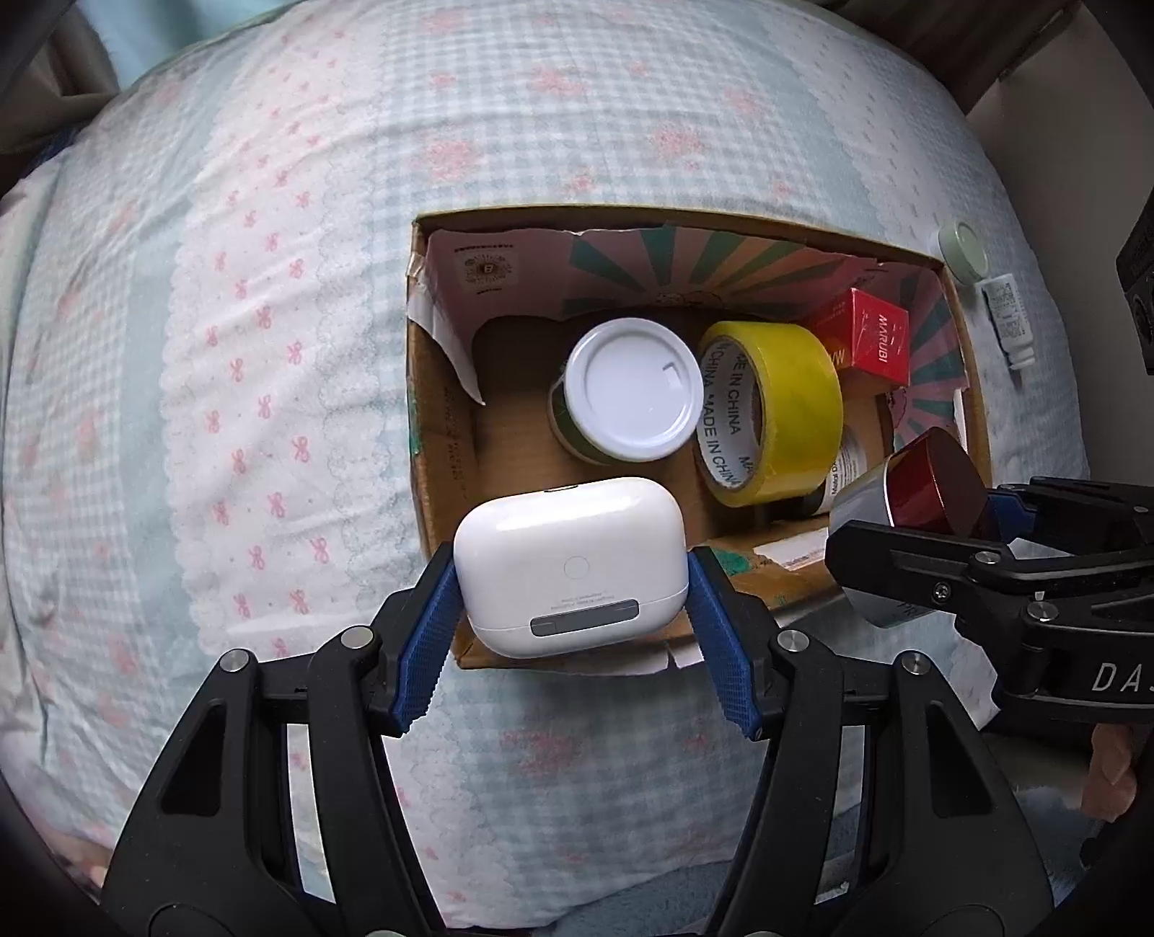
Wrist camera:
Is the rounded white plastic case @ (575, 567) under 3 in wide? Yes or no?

Yes

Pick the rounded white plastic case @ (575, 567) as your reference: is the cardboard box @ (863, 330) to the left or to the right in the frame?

Right

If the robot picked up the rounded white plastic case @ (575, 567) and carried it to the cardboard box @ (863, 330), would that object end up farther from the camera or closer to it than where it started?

Farther

